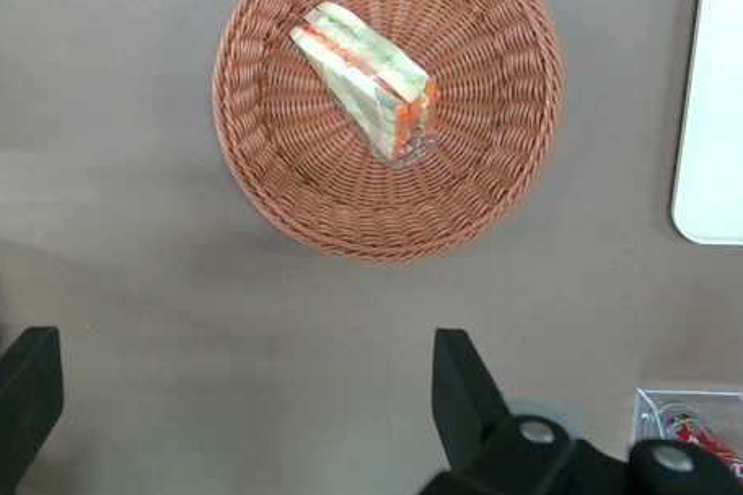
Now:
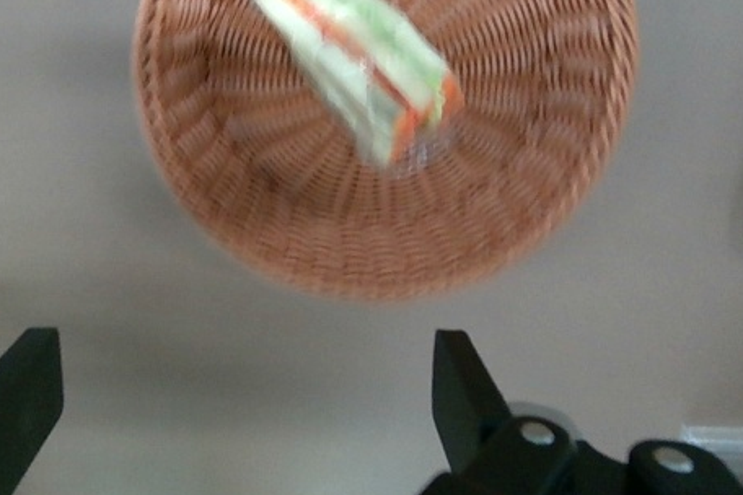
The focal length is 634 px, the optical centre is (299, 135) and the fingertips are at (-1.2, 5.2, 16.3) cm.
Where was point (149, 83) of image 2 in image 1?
[224, 98]
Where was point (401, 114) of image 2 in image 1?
[399, 104]
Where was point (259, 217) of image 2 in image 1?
[299, 201]
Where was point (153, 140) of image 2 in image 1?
[226, 139]
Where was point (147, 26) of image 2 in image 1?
[224, 59]
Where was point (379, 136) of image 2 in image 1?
[385, 125]
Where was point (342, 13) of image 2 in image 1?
[358, 46]
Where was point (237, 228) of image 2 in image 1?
[283, 207]
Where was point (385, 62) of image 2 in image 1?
[387, 74]
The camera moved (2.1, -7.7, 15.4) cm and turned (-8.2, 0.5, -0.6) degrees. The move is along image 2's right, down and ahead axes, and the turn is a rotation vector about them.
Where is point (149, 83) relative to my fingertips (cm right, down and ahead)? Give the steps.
Match in image 1: (224, 98)
Lens distortion: small
Corrected for the turn = (224, 98) rotated by (8.2, -0.5, 0.6) degrees = (218, 5)
Parallax in y = 5 - 83 = -78 px
Pixels from centre = 5 - 135 = -130 px
Depth = (focal length · move down - pixels from centre · move ahead) / parallax = (634 · (-7.7) - (-130) · 15.4) / (-78) = (-4881.8 - (-2002)) / (-78) = -2879.8 / (-78) = 36.9 cm
Right of the camera = (x - centre x) · depth / focal length = (149 - 299) · 36.9 / 634 = -8.7 cm
Down from the camera = (y - centre y) · depth / focal length = (83 - 135) · 36.9 / 634 = -3.0 cm
From the fingertips = (right, down, depth) - fingertips = (-8.7, -3.0, 36.9) - (-1.2, 5.2, 16.3) = (-7.5, -8.2, 20.6) cm
Between the fingers? no
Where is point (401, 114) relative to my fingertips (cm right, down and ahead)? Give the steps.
Match in image 1: (399, 104)
Lens distortion: small
Corrected for the turn = (399, 104) rotated by (8.2, -0.5, 0.6) degrees = (396, 13)
Parallax in y = 13 - 114 = -101 px
Pixels from centre = 13 - 135 = -122 px
Depth = (focal length · move down - pixels from centre · move ahead) / parallax = (634 · (-7.7) - (-122) · 15.4) / (-101) = (-4881.8 - (-1878.8)) / (-101) = -3003 / (-101) = 29.7 cm
Right of the camera = (x - centre x) · depth / focal length = (401 - 299) · 29.7 / 634 = 4.8 cm
Down from the camera = (y - centre y) · depth / focal length = (114 - 135) · 29.7 / 634 = -1.0 cm
From the fingertips = (right, down, depth) - fingertips = (4.8, -1.0, 29.7) - (-1.2, 5.2, 16.3) = (6.0, -6.2, 13.4) cm
Between the fingers? no
